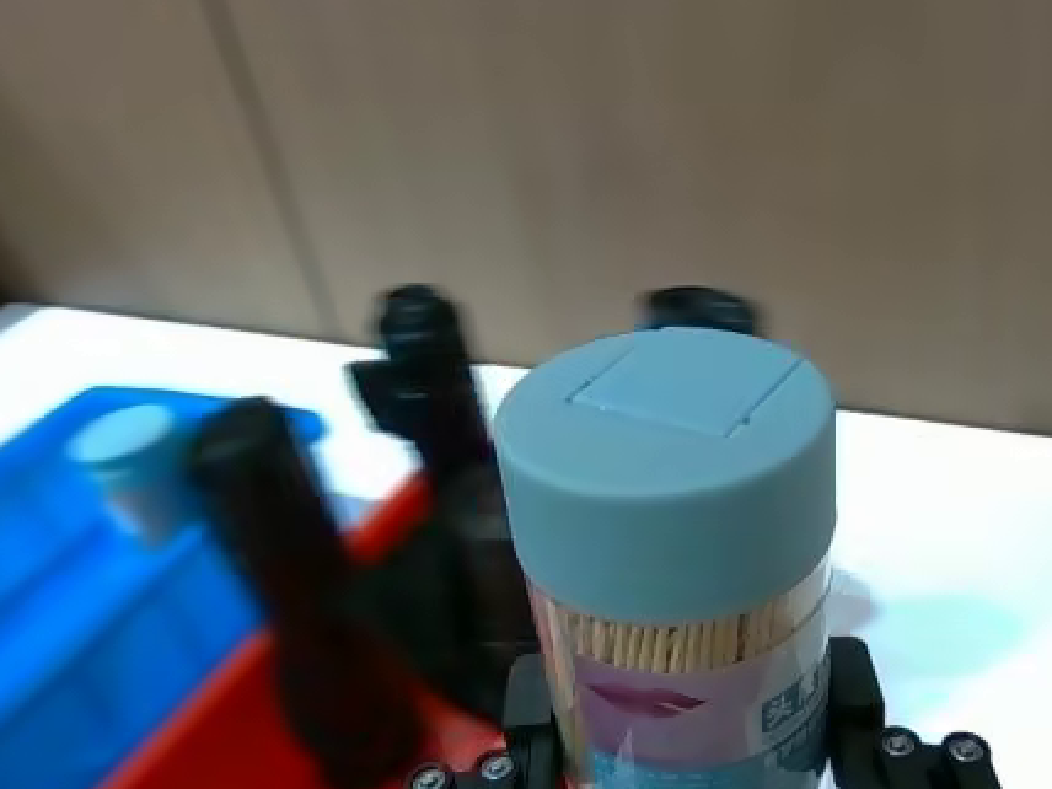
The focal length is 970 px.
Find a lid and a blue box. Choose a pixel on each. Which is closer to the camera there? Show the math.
Lid: at (664, 453), depth ≈ 11.4 cm
Blue box: at (109, 650), depth ≈ 39.3 cm
Compare the depths: 11.4 < 39.3
Closer: lid
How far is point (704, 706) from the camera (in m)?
0.123
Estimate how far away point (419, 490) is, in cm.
43.6
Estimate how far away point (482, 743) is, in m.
0.397
